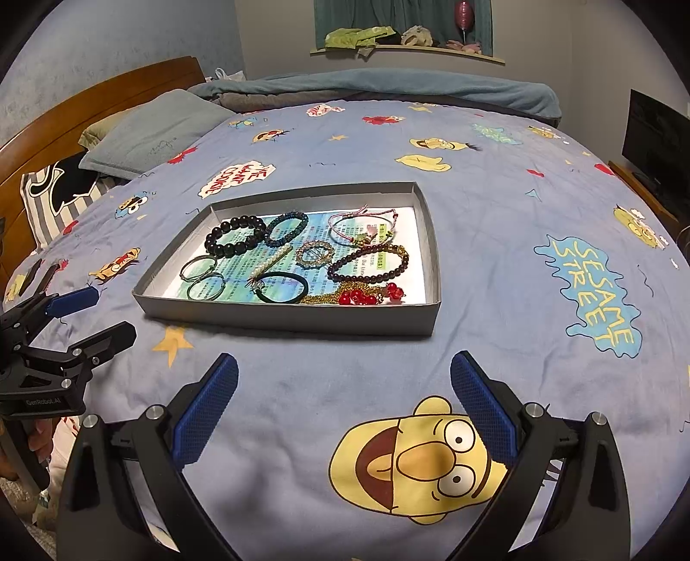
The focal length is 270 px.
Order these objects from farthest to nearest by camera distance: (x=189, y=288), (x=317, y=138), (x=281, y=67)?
1. (x=281, y=67)
2. (x=317, y=138)
3. (x=189, y=288)

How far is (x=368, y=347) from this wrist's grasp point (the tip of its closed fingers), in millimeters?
57

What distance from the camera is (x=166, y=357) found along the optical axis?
0.208 m

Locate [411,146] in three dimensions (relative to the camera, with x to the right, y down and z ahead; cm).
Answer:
(14.6, -28.7, 48.9)

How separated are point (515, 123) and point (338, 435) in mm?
1049

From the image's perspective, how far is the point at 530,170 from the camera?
387 millimetres

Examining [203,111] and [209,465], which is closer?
[209,465]

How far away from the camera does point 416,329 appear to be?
177mm

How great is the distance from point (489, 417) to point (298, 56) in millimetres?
2592

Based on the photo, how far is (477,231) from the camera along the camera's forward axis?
266 millimetres

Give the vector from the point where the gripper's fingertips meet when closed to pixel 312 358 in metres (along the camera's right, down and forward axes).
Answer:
(-0.022, 0.018, 0.056)

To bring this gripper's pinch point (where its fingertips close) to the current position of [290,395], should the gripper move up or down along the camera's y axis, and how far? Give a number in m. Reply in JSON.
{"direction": "down", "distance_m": 0.041}

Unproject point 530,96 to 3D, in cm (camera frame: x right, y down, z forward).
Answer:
(80.4, -79.7, 69.3)

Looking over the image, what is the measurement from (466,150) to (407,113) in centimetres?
40.0

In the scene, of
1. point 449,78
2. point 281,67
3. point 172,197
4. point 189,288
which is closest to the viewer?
point 189,288

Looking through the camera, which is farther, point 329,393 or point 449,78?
point 449,78

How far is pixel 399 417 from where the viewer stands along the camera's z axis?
14.9 centimetres

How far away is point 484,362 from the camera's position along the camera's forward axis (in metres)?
0.155

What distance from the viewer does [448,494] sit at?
0.368ft

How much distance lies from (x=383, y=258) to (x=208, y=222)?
26.2 cm

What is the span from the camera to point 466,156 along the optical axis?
1.440 feet

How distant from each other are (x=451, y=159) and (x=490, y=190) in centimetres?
13.2

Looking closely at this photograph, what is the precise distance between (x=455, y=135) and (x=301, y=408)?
66.8 centimetres

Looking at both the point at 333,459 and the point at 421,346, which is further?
the point at 421,346

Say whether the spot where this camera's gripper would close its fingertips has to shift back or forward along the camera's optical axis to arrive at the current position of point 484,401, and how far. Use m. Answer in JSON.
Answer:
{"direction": "back", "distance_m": 0.056}

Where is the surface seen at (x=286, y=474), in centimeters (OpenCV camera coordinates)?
(-3.7, 12.9, 14.2)

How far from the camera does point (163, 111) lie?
789 millimetres
